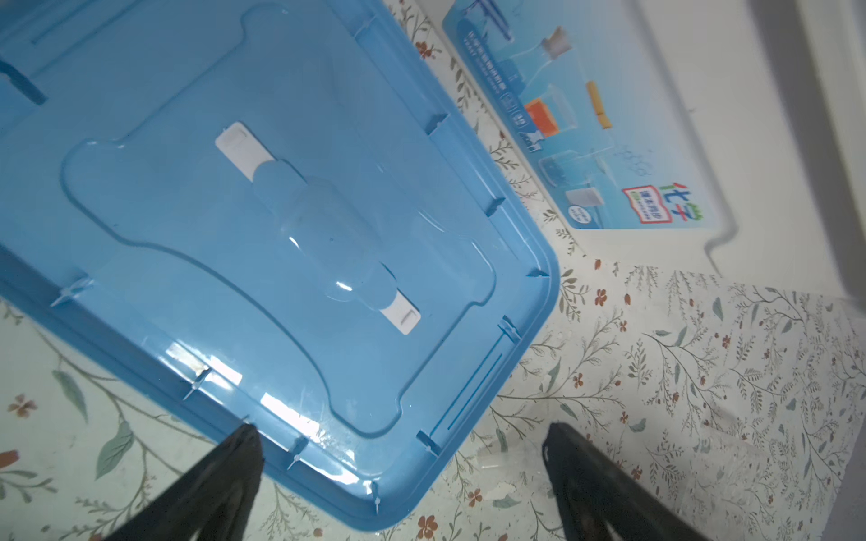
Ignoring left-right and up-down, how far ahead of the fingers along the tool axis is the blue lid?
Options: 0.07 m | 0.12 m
0.12 m
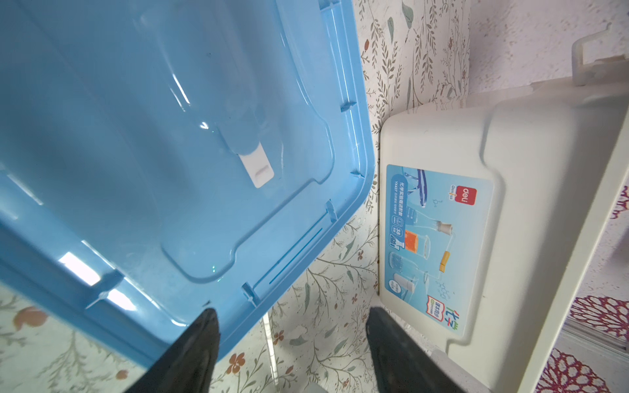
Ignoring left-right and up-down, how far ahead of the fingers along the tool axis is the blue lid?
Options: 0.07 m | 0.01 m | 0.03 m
0.07 m
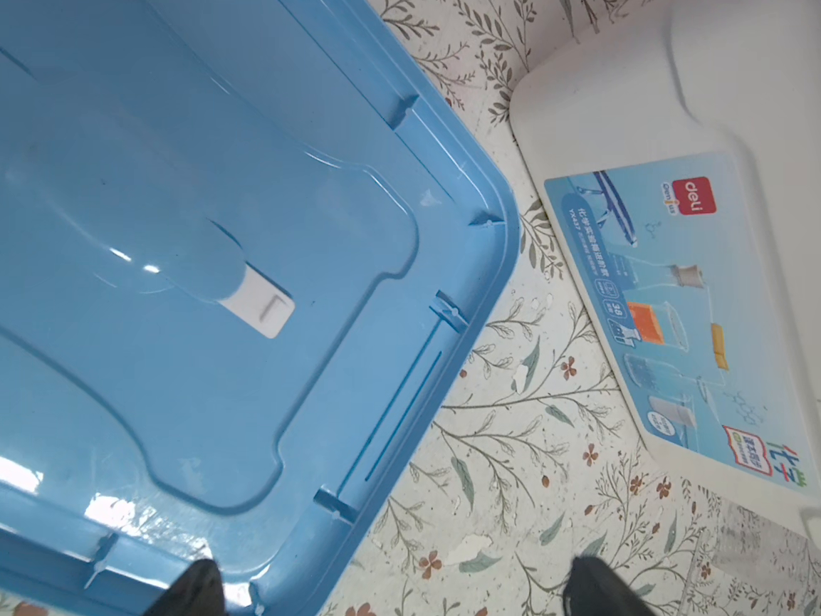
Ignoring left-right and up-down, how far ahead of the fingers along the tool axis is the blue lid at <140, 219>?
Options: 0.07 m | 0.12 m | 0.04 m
0.12 m
